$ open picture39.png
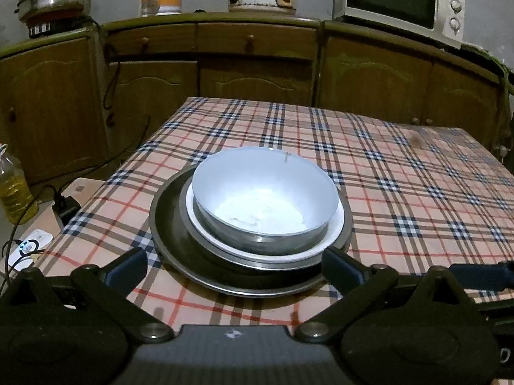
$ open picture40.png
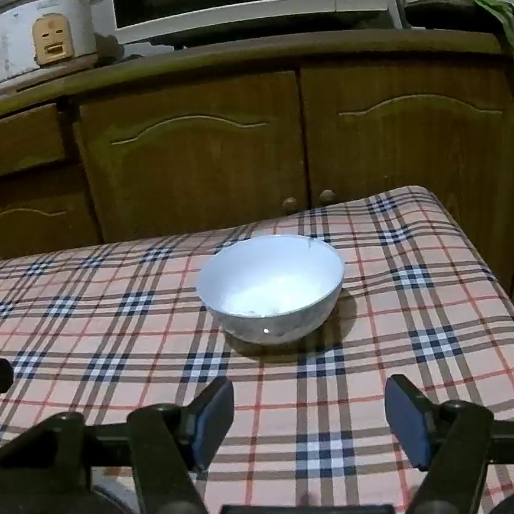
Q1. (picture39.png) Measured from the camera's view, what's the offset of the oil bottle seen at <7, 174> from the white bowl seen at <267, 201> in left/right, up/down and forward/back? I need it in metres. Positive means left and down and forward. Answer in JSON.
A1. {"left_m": 0.917, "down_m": -0.063, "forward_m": 0.486}

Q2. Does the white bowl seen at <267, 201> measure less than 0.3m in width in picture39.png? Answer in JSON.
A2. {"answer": true}

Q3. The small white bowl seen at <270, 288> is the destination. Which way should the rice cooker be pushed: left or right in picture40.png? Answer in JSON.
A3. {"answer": "right"}

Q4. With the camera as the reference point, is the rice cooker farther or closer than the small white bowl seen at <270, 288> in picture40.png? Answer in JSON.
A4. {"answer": "farther"}

